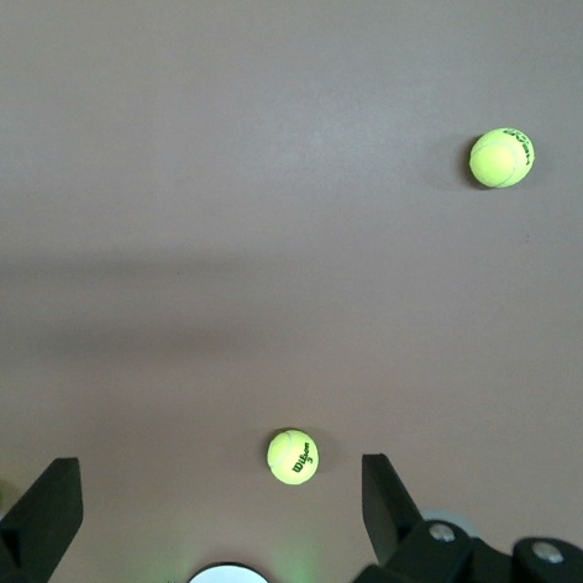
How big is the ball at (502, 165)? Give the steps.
Physical size ~ 6.4 cm
Endpoints: (502, 129), (502, 187)
Apparent size = 187 - 129 = 58 px
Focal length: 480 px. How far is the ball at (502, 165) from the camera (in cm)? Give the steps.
Distance from the camera = focal length * physical size / apparent size = 480 * 6.4 / 58 = 53.0 cm
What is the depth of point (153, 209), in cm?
61.1
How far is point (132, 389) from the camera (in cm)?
66.4
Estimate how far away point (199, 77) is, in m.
0.575
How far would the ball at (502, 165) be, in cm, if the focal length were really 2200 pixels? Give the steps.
Distance from the camera = focal length * physical size / apparent size = 2200 * 6.4 / 58 = 242.8 cm
